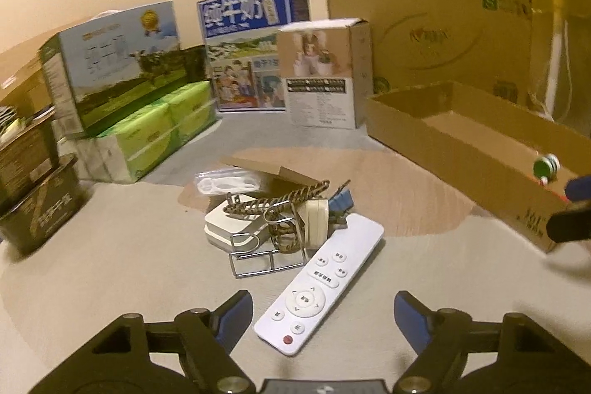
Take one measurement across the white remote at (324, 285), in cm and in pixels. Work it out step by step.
True size ≈ 4.0 cm
Opposite edges: (303, 267), (340, 298)
Size in pixels = √((340 - 303)² + (298 - 267)²) = 48 px
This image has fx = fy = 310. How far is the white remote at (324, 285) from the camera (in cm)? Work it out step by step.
Distance = focal length · true size / size in pixels = 310 · 4.0 / 48 = 25.8 cm
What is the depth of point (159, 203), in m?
0.389
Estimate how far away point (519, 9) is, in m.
0.380
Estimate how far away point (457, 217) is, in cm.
31.4
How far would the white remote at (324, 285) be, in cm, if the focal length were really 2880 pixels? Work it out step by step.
Distance = focal length · true size / size in pixels = 2880 · 4.0 / 48 = 240.0 cm
